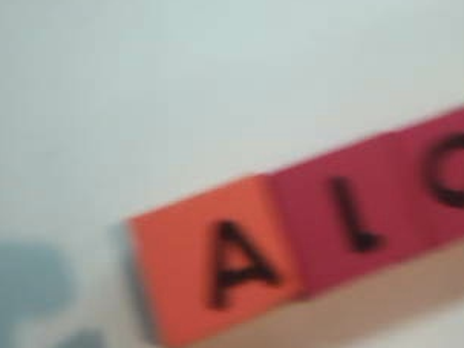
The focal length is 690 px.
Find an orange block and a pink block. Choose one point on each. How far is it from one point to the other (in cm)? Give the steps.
Orange block: pixel (215, 250), depth ≈ 24.6 cm
Pink block: pixel (343, 201), depth ≈ 25.4 cm
Offset in the image plane ≈ 4.9 cm
Depth offset = 25.4 - 24.6 = 0.8 cm
Straight-line distance = √(offset in the image plane² + depth offset²) = √(4.9² + 0.8²) = 5.0 cm
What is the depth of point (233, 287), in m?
0.244
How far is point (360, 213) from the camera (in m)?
0.254
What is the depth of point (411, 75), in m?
0.321
